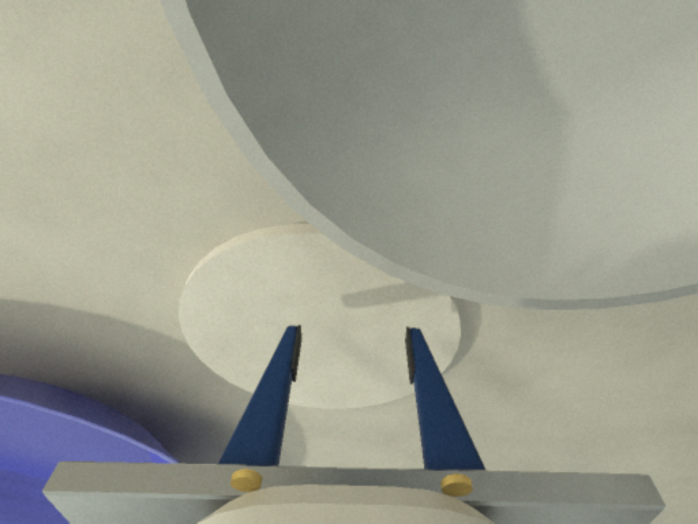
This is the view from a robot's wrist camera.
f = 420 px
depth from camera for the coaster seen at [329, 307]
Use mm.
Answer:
It's roughly 124 mm from the lens.
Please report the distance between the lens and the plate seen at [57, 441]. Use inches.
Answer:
About 7.8 in from the camera.
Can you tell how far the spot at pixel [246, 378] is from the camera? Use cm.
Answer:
That's 15.3 cm.
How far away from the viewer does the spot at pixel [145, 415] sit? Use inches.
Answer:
Roughly 7.3 in.
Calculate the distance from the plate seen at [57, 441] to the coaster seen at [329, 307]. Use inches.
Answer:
The distance is about 6.6 in.
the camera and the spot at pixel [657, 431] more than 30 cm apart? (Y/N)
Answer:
N
